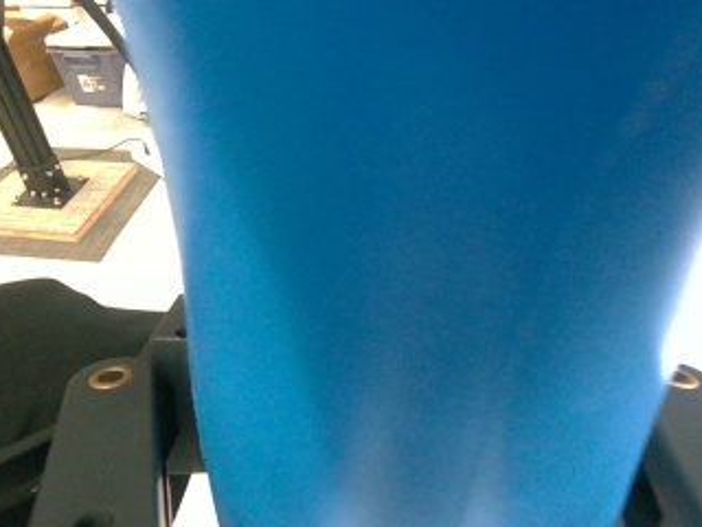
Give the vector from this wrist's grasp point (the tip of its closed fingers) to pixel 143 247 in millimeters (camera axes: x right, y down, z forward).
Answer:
(-735, -65, 1530)

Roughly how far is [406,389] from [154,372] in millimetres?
46

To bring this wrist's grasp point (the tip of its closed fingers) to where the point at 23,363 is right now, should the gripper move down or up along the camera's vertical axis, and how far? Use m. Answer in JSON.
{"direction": "down", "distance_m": 0.072}

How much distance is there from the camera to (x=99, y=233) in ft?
5.627

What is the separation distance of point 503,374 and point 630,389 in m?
0.017

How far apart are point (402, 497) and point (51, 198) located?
2.275m

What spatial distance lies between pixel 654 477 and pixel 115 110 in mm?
3063

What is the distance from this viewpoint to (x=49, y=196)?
193.3cm

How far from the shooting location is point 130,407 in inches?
2.63

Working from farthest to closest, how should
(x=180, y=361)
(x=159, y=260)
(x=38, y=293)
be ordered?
(x=159, y=260), (x=38, y=293), (x=180, y=361)

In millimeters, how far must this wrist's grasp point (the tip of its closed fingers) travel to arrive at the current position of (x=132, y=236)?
1771

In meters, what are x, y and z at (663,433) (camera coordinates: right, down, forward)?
(0.042, 0.023, 0.067)

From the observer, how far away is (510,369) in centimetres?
5.0

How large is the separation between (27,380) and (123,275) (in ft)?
4.217

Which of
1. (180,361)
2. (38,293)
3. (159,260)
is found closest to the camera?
(180,361)

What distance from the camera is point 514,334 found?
0.158ft

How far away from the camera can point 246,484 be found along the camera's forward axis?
2.49 inches

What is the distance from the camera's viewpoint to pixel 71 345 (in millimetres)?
377

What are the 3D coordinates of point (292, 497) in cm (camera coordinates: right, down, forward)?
(-0.7, 3.0, 6.0)

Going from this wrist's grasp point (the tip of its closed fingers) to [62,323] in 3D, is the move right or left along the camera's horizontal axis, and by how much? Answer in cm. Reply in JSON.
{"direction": "left", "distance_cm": 24.4}

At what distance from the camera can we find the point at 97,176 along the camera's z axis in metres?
2.040

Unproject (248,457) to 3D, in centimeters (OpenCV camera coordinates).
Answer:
(-1.3, 2.5, 6.1)

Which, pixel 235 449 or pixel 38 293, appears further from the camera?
pixel 38 293

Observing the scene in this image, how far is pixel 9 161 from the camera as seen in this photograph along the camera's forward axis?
2205 mm

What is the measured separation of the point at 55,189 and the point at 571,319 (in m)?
2.313

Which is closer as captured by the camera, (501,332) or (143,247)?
(501,332)
